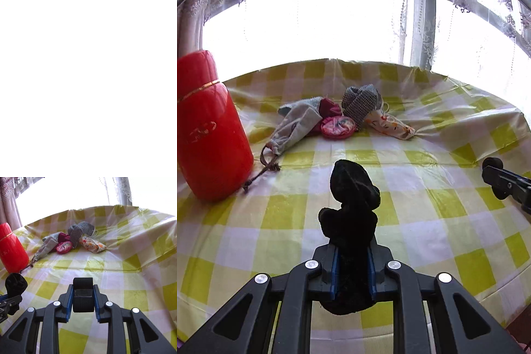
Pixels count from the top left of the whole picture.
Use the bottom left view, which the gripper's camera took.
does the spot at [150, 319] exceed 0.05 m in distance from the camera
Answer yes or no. Yes
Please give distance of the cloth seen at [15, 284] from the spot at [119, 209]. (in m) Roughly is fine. 0.51 m or so.
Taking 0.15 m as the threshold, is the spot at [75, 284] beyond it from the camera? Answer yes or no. No
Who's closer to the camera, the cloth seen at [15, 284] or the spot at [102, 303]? The spot at [102, 303] is closer to the camera.
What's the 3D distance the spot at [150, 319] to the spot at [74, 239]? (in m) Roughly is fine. The distance is about 0.38 m.
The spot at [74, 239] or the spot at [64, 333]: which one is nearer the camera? That would be the spot at [64, 333].
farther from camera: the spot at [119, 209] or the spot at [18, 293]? The spot at [119, 209] lies farther out.
